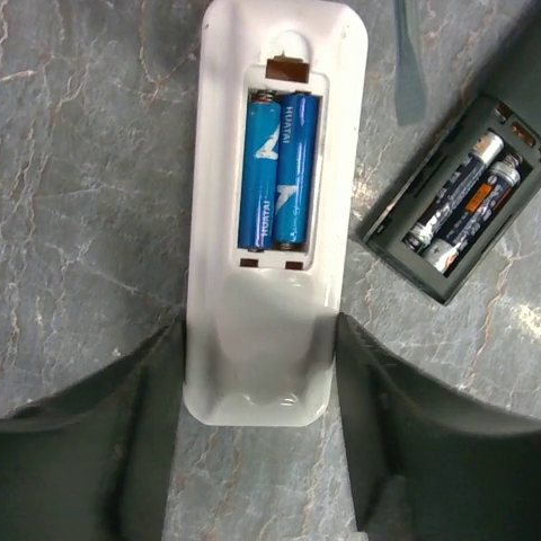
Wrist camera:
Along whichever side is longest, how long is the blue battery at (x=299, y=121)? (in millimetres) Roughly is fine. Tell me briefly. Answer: I'd put the blue battery at (x=299, y=121) at 45 millimetres.
